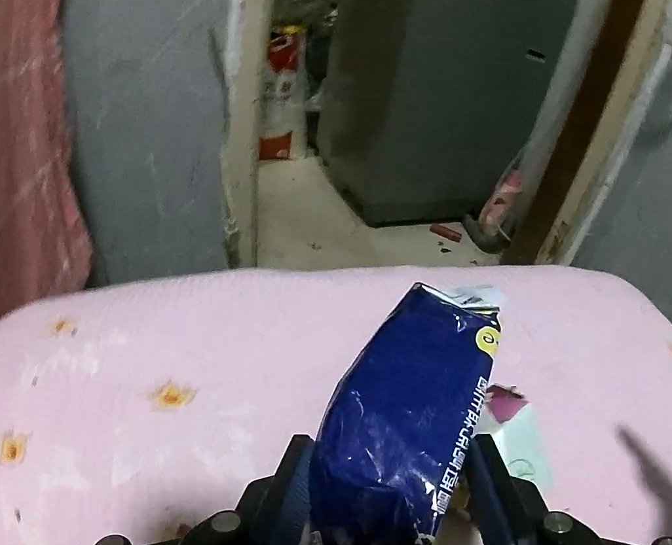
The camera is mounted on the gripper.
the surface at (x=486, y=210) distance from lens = 1157 mm.
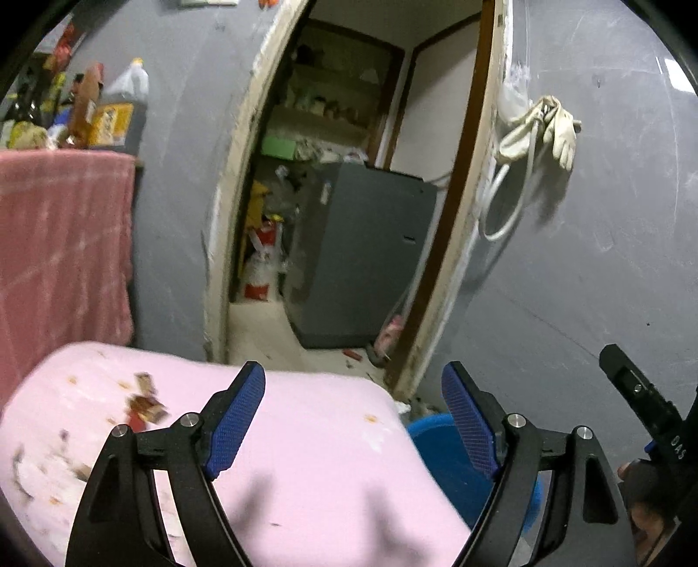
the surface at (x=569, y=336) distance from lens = 538 mm.
